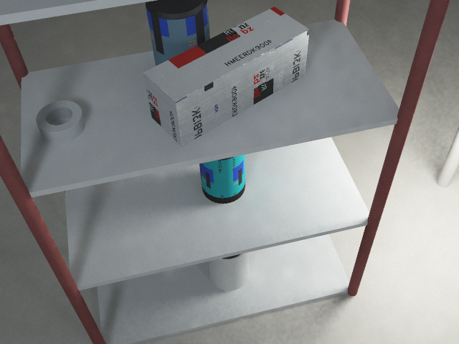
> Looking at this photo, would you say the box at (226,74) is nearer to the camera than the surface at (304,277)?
Yep.
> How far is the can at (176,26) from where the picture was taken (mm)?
The can at (176,26) is at a depth of 635 mm.
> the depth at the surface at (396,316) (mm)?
From the viewpoint of this photo, the surface at (396,316) is 974 mm away.
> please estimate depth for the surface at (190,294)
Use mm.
The picture puts the surface at (190,294) at a depth of 1003 mm.
